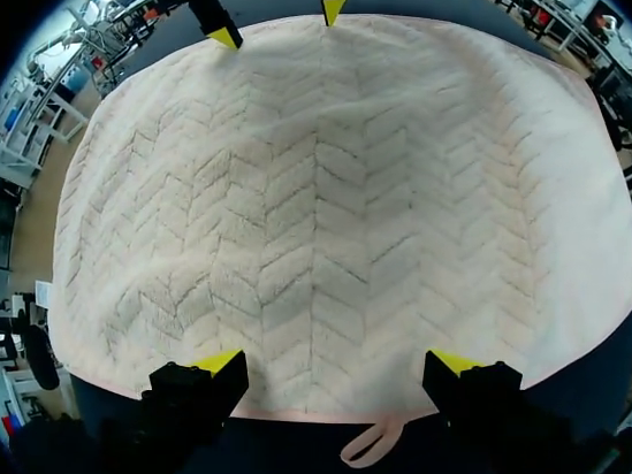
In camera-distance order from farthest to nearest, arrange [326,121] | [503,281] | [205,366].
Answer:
1. [326,121]
2. [503,281]
3. [205,366]

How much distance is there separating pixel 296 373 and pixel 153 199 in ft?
0.451

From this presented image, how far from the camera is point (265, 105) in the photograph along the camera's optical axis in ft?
0.465

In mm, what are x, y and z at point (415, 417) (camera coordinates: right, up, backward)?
(51, -93, -94)

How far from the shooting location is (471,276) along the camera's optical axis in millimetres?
107

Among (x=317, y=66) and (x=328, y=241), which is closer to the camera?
(x=328, y=241)

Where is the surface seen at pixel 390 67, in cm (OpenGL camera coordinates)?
(5.2, 12.8, -14.3)

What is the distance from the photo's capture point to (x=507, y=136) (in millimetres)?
123

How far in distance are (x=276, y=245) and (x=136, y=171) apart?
13.1 centimetres

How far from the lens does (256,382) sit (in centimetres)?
10.6

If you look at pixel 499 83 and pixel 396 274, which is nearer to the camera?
pixel 396 274

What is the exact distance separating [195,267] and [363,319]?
0.299 feet

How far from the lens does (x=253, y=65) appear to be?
0.154m

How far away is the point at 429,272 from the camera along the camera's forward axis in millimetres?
110

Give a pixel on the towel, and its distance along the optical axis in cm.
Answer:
(334, 195), 12.3 cm

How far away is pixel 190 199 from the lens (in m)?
0.131

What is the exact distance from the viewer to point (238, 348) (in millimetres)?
110

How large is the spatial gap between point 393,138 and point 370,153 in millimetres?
18
